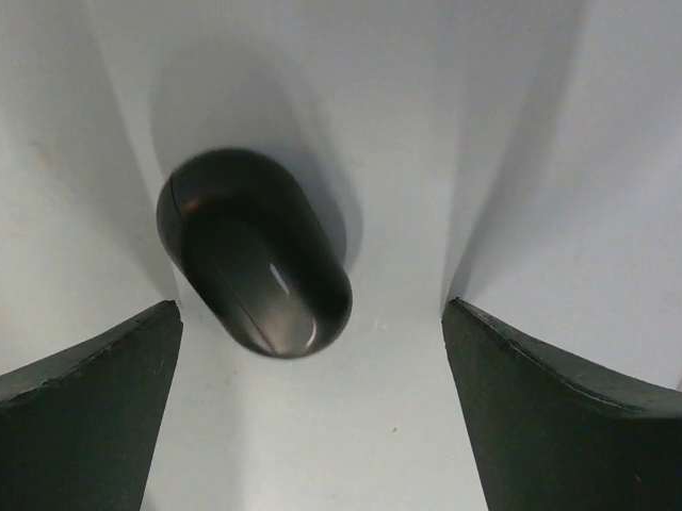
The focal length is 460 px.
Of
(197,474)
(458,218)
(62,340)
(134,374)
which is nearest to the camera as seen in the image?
(134,374)

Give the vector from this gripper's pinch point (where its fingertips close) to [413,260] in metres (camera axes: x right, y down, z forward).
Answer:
(0.032, -0.016, -0.008)

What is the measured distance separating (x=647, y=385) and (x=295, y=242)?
0.253 ft

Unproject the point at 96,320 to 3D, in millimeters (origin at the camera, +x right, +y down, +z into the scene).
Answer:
(-85, 23, 153)

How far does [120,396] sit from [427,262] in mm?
91

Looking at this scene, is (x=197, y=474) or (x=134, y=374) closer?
(x=134, y=374)

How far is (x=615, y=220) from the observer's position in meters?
0.135

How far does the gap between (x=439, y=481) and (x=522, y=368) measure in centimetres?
14.0

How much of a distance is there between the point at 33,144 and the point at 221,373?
0.319 feet

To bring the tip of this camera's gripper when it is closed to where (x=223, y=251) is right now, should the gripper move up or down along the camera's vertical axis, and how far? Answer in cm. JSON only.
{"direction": "up", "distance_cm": 1.9}

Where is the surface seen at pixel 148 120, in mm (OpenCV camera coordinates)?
(-50, -35, 115)

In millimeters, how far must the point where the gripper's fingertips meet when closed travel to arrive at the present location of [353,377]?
38

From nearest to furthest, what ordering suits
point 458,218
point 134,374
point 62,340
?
point 134,374 < point 458,218 < point 62,340

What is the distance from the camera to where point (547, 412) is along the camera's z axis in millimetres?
87

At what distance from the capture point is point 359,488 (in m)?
0.213

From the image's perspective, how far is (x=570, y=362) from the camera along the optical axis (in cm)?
9.6

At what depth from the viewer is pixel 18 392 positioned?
2.78 inches

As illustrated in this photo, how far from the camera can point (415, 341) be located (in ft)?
0.526

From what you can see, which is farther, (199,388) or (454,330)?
(199,388)

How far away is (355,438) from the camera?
7.53 inches

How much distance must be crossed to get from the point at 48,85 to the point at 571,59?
0.416ft

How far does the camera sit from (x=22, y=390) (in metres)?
0.073

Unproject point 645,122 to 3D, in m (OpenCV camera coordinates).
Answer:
(0.076, -0.033, 0.119)

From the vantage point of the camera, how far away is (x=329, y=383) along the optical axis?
0.172 metres

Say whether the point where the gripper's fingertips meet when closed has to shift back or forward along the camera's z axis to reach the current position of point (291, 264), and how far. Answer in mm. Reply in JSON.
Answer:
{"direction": "back", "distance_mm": 33}

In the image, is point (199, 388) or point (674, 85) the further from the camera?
point (199, 388)
